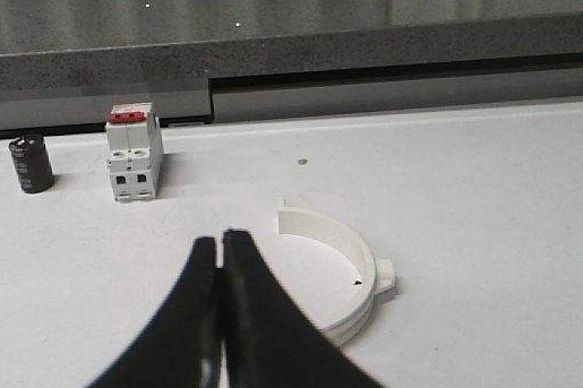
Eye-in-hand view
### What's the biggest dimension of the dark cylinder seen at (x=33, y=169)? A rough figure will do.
2 inches.

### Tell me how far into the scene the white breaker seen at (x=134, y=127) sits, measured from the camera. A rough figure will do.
18 inches.

